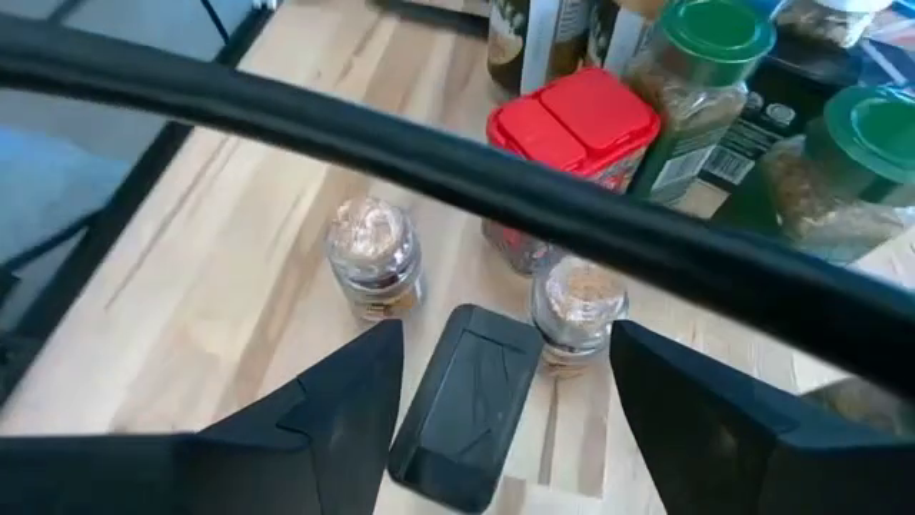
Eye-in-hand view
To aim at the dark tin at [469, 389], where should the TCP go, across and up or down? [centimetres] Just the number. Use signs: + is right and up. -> -1.0, -2.8
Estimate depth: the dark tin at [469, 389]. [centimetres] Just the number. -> 13.6
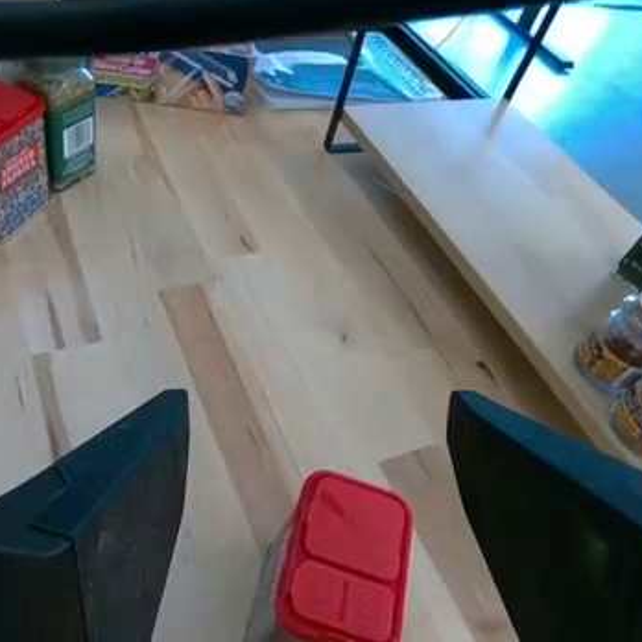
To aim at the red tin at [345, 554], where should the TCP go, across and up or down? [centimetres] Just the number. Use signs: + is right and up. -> 2.0, -11.2
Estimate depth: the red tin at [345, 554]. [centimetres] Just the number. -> 23.0
